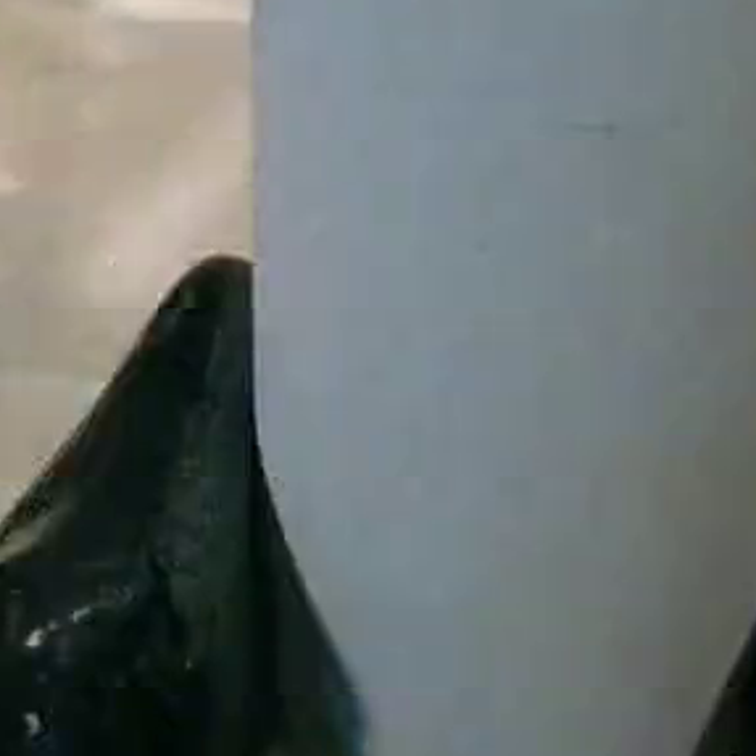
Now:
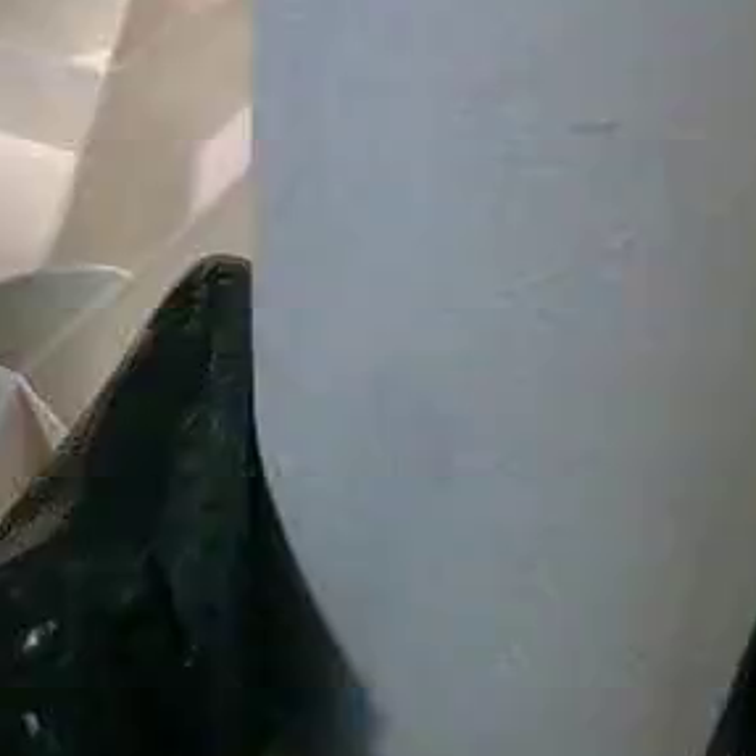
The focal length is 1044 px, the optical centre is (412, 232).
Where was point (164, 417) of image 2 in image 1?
on the gripper
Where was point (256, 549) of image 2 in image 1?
on the gripper
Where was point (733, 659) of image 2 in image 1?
on the gripper
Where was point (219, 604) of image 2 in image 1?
on the gripper
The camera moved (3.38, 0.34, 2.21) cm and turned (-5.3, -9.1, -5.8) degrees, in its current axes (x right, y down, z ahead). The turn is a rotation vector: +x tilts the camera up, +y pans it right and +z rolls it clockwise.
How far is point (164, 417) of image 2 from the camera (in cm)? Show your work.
In image 1: it moves with the camera, so can't triangulate
Estimated depth ≈ 6.3 cm
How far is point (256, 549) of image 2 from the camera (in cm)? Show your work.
In image 1: it moves with the camera, so can't triangulate
Estimated depth ≈ 6.9 cm
